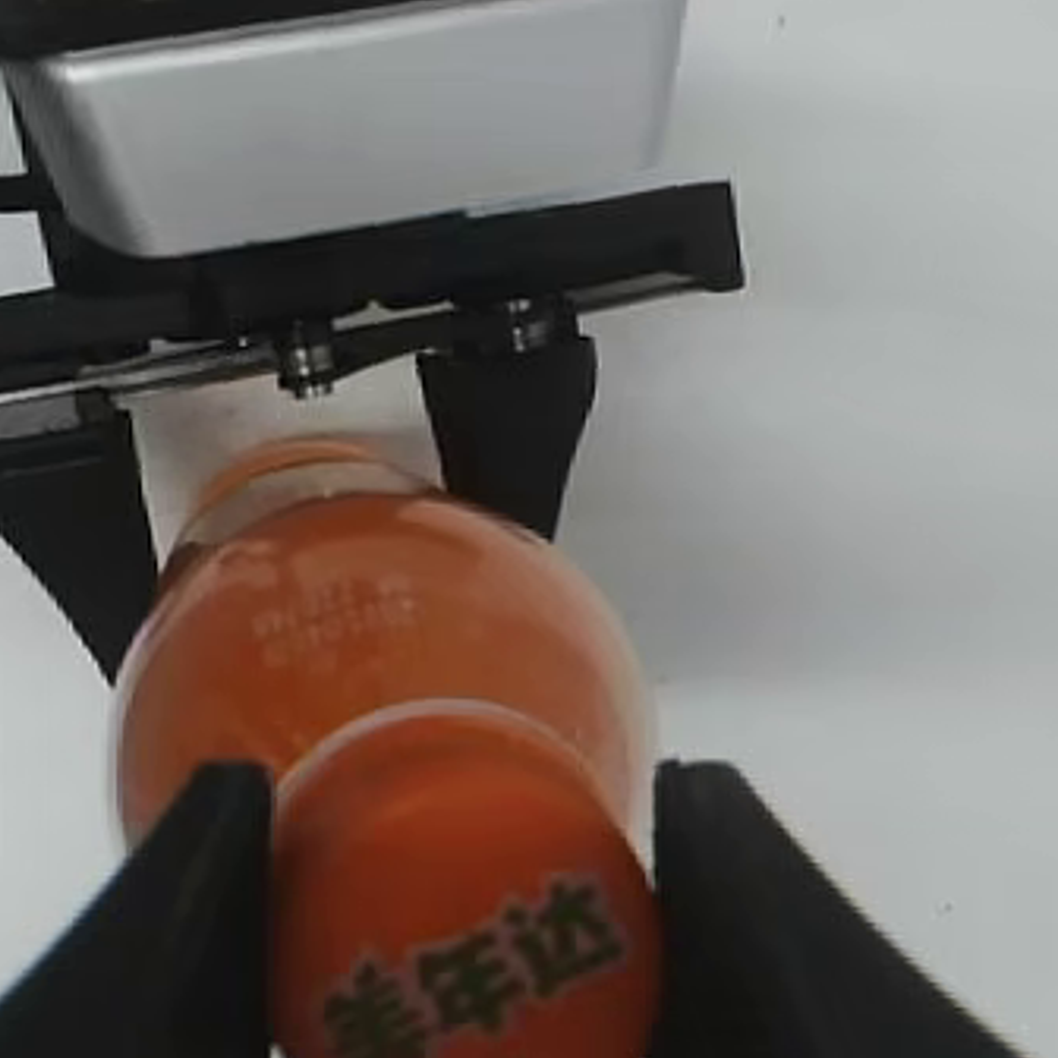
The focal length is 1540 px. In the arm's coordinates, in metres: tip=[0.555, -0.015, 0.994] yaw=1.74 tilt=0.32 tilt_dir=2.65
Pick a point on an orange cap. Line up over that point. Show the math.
Orange cap: pixel (458, 965)
Spot straight below the gripper: (468, 887)
Gap right in the image ≈ -0.004 m
Gap up in the image ≈ 0.000 m
Image right, in the arm's axes = (cos(yaw), sin(yaw)) = (cos(1.74), sin(1.74)) = (-0.168, 0.986)
Image up, in the arm's axes = (-sin(yaw), cos(yaw)) = (-0.986, -0.168)
Move = gap right * image right + gap up * image up = -0.004 * (-0.168, 0.986) + 0.000 * (-0.986, -0.168) = (0.001, -0.004) m
Target = tip + move = (0.555, -0.015) + (0.001, -0.004) = (0.556, -0.019) m
Length of the move = sqrt(0.001^2 + (-0.004)^2) = 0.004 m
Already lined up (within 0.02 m)? 0.004 < 0.02, so yes
